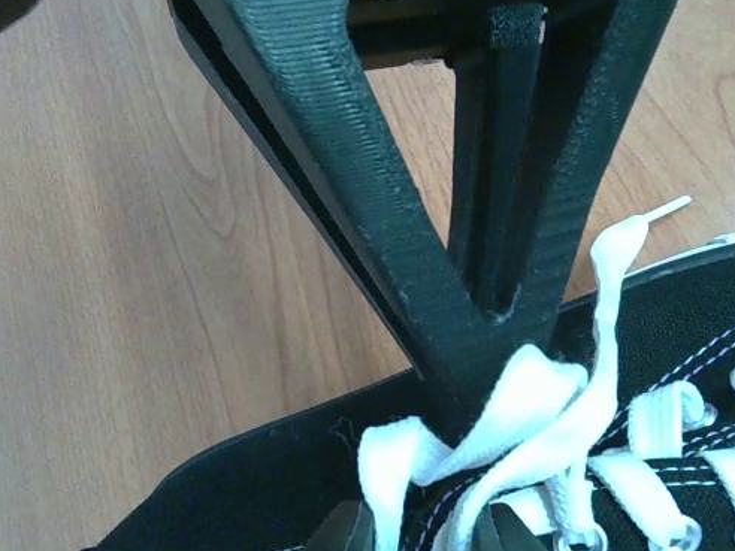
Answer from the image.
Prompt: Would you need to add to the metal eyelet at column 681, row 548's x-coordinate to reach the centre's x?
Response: no

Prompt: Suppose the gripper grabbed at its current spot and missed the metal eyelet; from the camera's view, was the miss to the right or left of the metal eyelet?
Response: left

